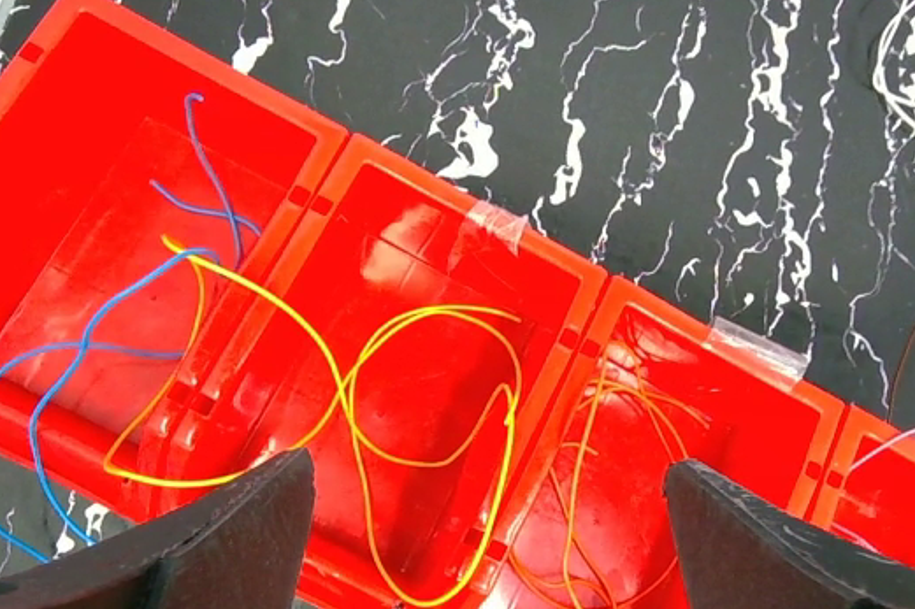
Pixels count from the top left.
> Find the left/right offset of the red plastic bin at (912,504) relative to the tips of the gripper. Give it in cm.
Around 20.1 centimeters right.
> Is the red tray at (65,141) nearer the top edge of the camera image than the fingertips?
Yes.
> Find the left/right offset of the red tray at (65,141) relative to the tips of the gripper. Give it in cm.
Around 18.5 centimeters left.
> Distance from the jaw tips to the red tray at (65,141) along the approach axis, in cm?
18.2 centimeters from the fingertips.
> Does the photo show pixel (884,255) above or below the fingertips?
In the photo, pixel (884,255) is above the fingertips.
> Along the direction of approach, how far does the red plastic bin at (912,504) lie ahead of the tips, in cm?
The red plastic bin at (912,504): 8.9 centimeters.
